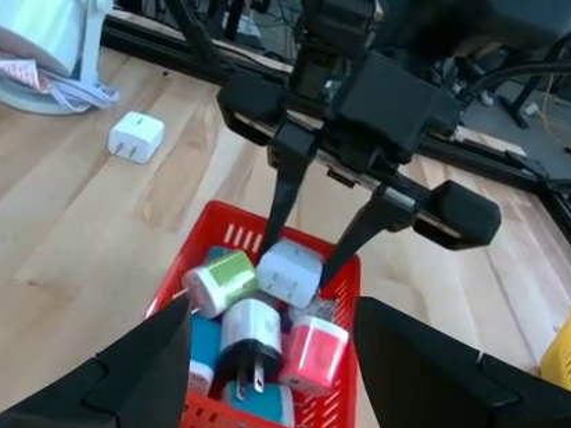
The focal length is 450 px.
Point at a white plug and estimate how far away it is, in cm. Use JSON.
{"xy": [136, 133], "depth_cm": 41.9}
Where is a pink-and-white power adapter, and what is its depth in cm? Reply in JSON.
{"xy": [318, 338], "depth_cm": 24.4}
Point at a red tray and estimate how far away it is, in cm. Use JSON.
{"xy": [229, 227], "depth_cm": 31.0}
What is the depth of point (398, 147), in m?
0.229
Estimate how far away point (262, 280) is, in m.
0.270
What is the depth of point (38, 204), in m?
0.351
